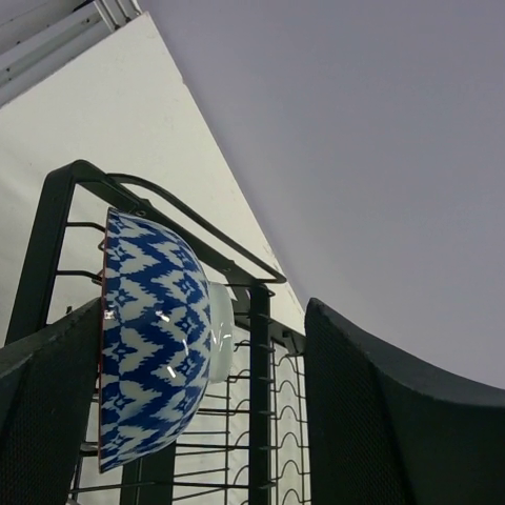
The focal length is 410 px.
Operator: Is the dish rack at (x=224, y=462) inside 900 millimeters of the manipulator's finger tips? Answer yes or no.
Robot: yes
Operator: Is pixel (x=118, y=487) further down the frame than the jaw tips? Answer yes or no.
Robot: Yes.
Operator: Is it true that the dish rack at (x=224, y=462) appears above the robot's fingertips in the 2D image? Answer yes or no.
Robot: No.
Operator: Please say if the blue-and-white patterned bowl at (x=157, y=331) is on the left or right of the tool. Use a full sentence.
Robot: With the gripper as reference, the blue-and-white patterned bowl sits to the left.
